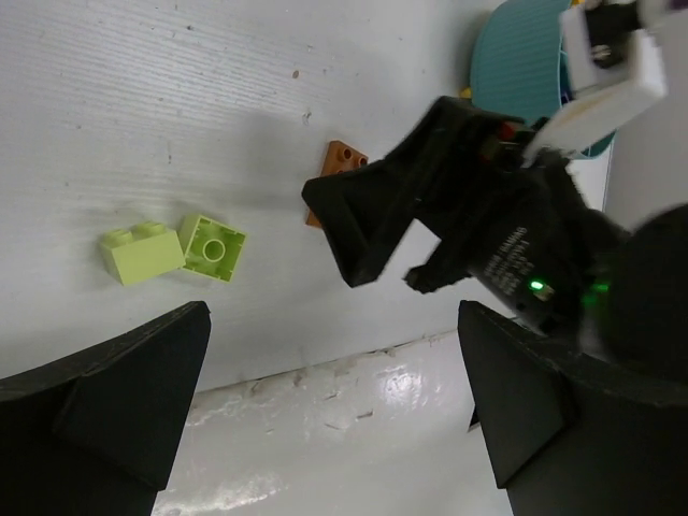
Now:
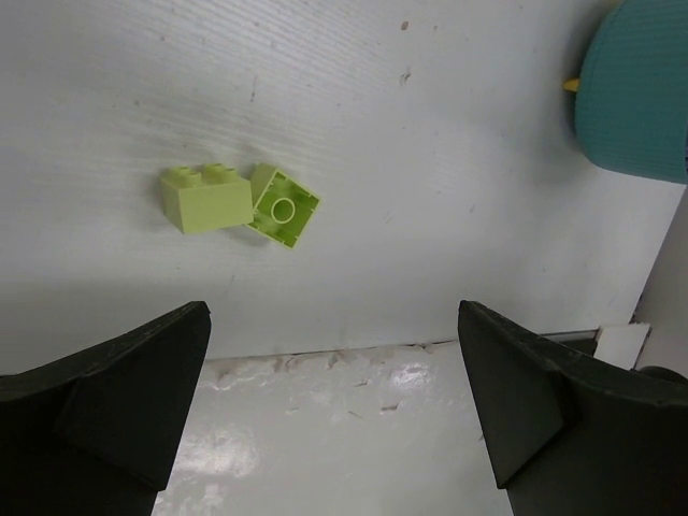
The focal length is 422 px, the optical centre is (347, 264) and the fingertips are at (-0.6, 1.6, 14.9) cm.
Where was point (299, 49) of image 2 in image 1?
[203, 112]
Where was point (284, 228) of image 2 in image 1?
[219, 266]
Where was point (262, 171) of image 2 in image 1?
[189, 220]
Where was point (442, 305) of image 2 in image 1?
[396, 308]
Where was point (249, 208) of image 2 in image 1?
[180, 253]
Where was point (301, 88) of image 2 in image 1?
[212, 144]
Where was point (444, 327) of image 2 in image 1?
[402, 329]
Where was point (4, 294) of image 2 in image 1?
out of view
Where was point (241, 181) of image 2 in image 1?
[168, 232]
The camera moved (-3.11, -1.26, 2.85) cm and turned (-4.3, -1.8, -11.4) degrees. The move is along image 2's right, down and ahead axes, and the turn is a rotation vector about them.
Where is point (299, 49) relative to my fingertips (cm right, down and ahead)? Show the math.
Same point in image 1: (203, 112)
Lens distortion: small
Without the rotation = (203, 112) rotated by (4.3, 1.8, 11.4) degrees = (250, 52)
Shift in x = 250 - 299 = -49 px
Pixels from centre = 250 - 347 = -97 px
Depth = (focal length × move right - pixels from centre × move ahead) / shift = (422 × (-3.11) - (-97) × 2.85) / (-49) = (-1312.42 - (-276.45)) / (-49) = -1035.97 / (-49) = 21.1 cm
Right of the camera = (x - centre x) × depth / focal length = (299 - 347) × 21.1 / 422 = -2.4 cm
Down from the camera = (y - centre y) × depth / focal length = (49 - 264) × 21.1 / 422 = -10.8 cm
Offset = (right, down, depth) - fingertips = (-2.4, -10.8, 21.1) - (-0.6, 1.6, 14.9) = (-1.8, -12.4, 6.2) cm
Between the fingers? no
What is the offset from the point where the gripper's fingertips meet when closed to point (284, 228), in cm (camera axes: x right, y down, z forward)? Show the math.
Same point in image 1: (219, 266)
Lens distortion: small
Without the rotation = (219, 266) rotated by (4.3, 1.8, 11.4) degrees = (238, 211)
Shift in x = 238 - 284 = -46 px
Pixels from centre = 238 - 347 = -109 px
Depth = (focal length × move right - pixels from centre × move ahead) / shift = (422 × (-3.11) - (-109) × 2.85) / (-46) = (-1312.42 - (-310.65)) / (-46) = -1001.77 / (-46) = 21.8 cm
Right of the camera = (x - centre x) × depth / focal length = (284 - 347) × 21.8 / 422 = -3.3 cm
Down from the camera = (y - centre y) × depth / focal length = (228 - 264) × 21.8 / 422 = -1.9 cm
Offset = (right, down, depth) - fingertips = (-3.3, -1.9, 21.8) - (-0.6, 1.6, 14.9) = (-2.7, -3.5, 6.9) cm
Between the fingers? no
